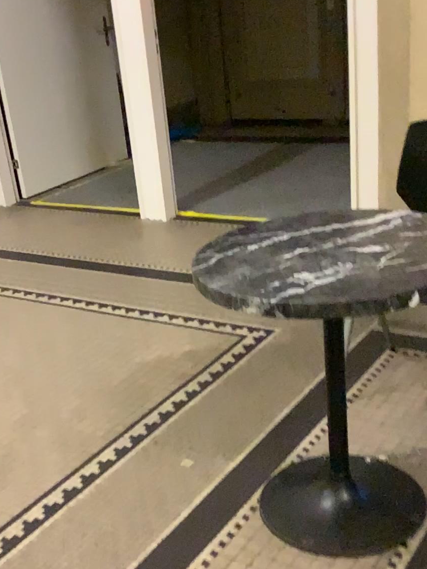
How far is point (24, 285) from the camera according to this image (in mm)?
3924

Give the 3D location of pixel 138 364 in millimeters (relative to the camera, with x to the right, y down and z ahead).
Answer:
(-283, 300, 2973)

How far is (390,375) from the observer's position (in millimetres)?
2713

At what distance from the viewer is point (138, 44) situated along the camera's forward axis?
15.1 ft

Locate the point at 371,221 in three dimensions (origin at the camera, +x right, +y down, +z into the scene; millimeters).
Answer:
(376, -149, 1926)

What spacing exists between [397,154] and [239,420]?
1.27m

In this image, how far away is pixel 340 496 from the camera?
2.08 m

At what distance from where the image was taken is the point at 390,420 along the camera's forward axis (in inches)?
95.6

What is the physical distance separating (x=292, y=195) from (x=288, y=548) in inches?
126

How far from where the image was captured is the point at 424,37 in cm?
277

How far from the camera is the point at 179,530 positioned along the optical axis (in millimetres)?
2048

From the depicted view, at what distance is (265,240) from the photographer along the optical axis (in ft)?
6.21

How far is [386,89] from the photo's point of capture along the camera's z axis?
307 centimetres

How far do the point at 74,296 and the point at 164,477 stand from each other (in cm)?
159

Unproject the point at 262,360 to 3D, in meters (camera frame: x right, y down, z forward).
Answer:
(0.18, 0.28, 2.89)
